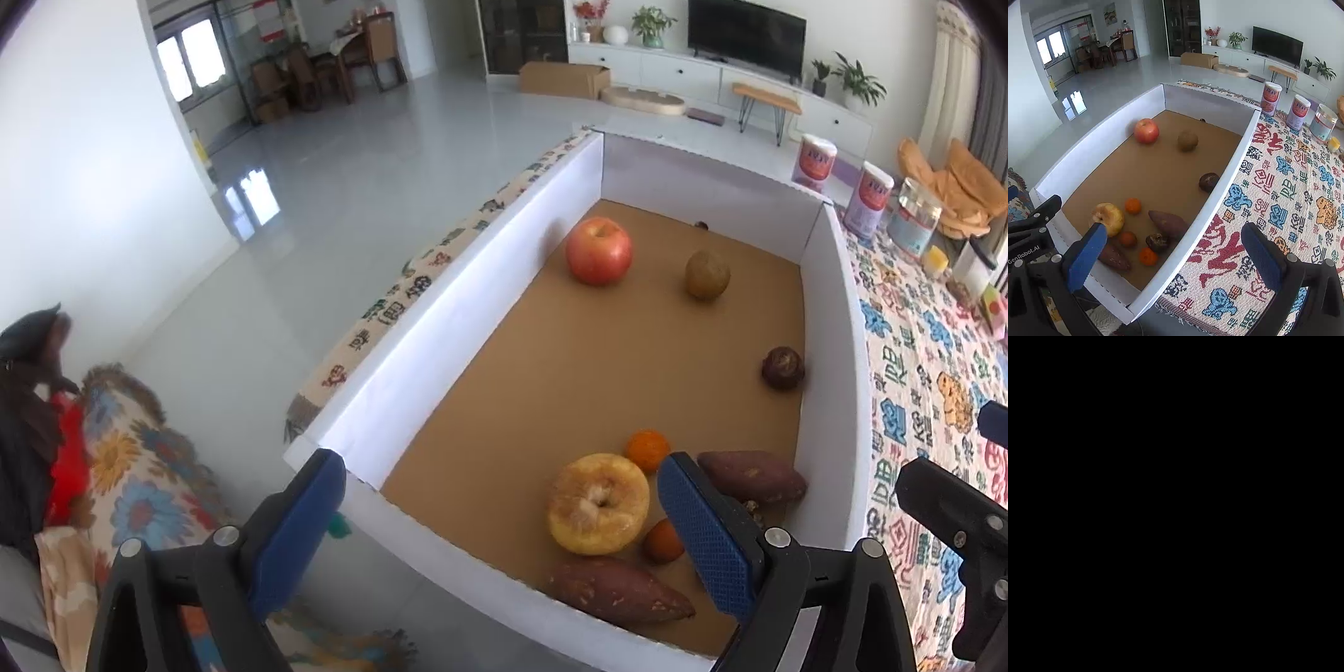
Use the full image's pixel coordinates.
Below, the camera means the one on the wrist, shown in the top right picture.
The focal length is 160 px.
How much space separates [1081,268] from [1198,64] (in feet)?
10.087

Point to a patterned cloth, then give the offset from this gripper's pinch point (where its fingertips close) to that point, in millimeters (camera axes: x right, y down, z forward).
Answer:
(1299, 206), offset (290, 40, 152)

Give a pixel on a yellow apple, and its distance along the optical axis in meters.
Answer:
(1107,218), 0.241 meters

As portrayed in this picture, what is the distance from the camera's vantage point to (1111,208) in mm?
249

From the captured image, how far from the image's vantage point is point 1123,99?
1851 millimetres

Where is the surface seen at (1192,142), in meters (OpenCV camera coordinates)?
(0.038, -0.059, 0.368)

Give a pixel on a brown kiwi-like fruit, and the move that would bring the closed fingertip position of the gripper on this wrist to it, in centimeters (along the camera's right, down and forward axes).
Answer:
(1187, 140), offset (2.9, -10.8, 24.0)

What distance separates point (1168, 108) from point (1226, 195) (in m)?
0.346

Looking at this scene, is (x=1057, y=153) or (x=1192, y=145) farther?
(x=1057, y=153)

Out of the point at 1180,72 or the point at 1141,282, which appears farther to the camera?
the point at 1180,72

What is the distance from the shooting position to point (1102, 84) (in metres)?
2.390

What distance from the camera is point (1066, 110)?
1.920 metres

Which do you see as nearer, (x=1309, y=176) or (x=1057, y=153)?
(x=1309, y=176)

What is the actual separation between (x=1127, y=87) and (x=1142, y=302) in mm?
2511

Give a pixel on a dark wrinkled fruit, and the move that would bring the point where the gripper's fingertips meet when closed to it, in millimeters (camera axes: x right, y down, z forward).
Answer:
[1157,242], offset (-28, 73, 104)

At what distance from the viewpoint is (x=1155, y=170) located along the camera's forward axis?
1.174 feet

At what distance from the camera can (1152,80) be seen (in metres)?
2.152

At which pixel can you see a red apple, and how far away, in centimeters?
[1146, 130], 38.1 centimeters

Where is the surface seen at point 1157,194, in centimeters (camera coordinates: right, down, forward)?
(-3.6, 5.3, 32.0)

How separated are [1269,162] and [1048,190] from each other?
52.9 centimetres

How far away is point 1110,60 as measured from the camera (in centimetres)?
319.8

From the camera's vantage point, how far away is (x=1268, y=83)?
431 mm
